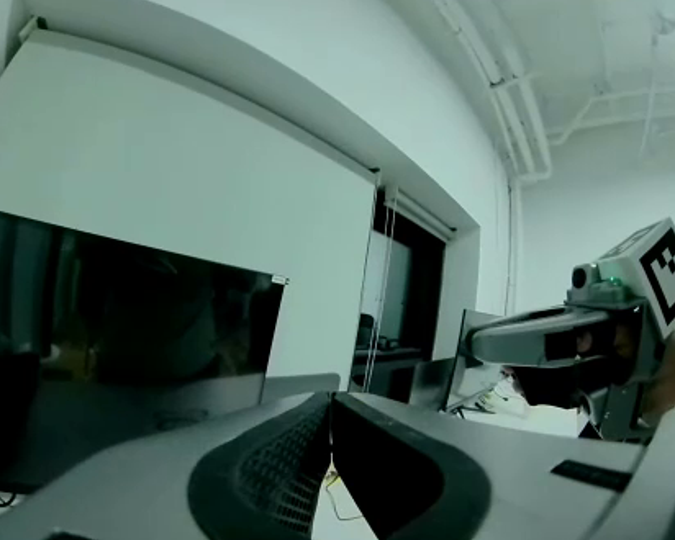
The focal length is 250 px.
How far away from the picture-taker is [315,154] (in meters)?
0.842

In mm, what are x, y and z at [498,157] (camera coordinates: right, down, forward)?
(1662, -1161, 2185)

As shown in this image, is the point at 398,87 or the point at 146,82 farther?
the point at 398,87

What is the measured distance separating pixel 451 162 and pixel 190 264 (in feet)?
4.693

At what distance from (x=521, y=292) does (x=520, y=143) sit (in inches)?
61.57

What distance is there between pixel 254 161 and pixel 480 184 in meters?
1.665

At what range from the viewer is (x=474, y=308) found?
4.909ft

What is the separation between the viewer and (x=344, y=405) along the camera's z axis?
0.094 metres

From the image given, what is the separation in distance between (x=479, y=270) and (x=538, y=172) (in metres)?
1.899

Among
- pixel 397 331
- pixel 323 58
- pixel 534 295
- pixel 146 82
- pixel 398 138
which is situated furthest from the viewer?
pixel 534 295

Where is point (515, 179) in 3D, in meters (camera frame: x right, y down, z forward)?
(2.036, -1.048, 2.417)

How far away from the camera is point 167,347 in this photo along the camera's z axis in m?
0.269

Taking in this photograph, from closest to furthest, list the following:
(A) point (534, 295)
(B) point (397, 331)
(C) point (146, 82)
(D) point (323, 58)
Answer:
(C) point (146, 82)
(D) point (323, 58)
(B) point (397, 331)
(A) point (534, 295)

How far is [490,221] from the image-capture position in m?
1.807

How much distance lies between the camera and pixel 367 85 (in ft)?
2.679

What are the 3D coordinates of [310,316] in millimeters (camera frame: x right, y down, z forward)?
(-91, 158, 823)

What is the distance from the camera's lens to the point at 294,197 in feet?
2.561

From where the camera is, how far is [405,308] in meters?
1.642

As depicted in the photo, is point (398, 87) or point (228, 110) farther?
point (398, 87)

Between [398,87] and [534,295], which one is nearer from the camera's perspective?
[398,87]

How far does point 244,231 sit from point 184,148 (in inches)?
11.19

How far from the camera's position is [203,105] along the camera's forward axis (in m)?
0.582

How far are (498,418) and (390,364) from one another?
2.066 ft
